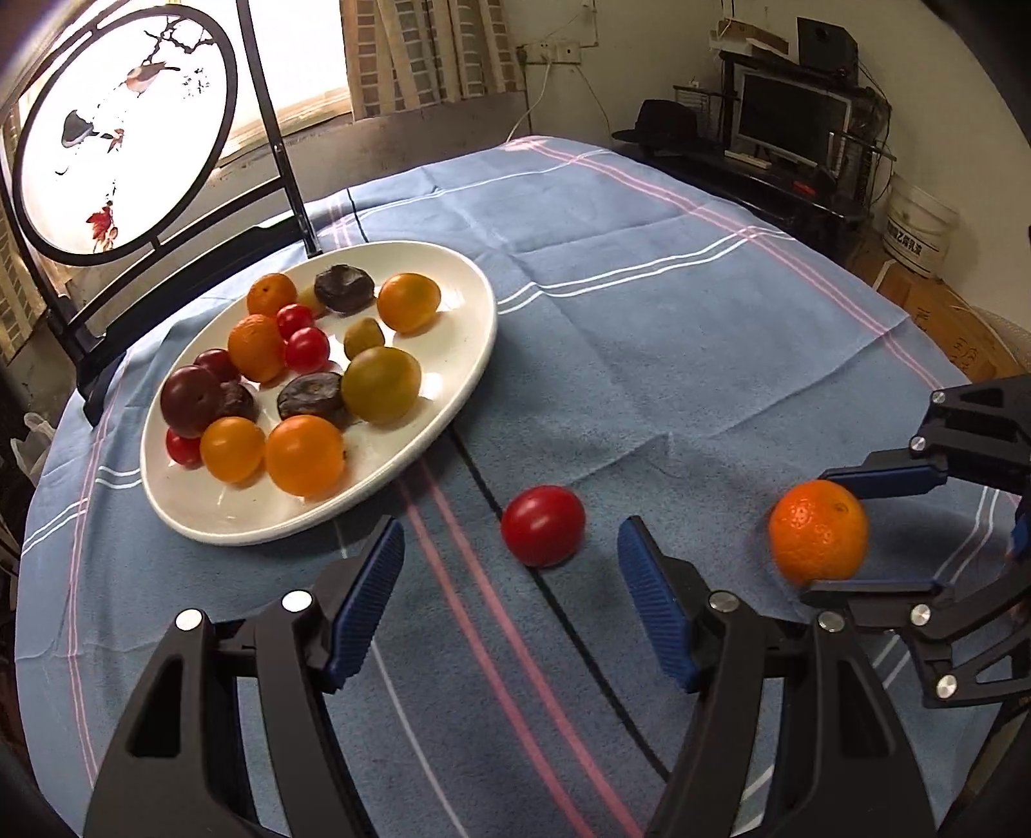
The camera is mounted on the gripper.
Question: need width of the loose red tomato
Measure in cm. Number only.
Answer: 3.2

Question: How far does the loose orange lie from the point of view of this shot, in cm? Number only.
Answer: 10.0

